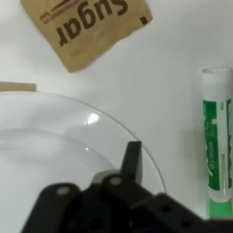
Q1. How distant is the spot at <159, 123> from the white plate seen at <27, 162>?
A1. roughly 9.4 cm

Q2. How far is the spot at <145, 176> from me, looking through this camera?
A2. 21.0 cm, roughly.

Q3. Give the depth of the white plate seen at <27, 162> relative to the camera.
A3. Roughly 21.1 cm.

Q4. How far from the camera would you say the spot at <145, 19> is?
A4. 17.9 cm from the camera.

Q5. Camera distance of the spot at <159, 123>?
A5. 19.9 cm.

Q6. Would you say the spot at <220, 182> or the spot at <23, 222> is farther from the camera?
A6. Farther: the spot at <23, 222>

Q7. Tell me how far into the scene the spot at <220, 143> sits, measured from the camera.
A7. The camera is 18.6 cm from the spot at <220, 143>.

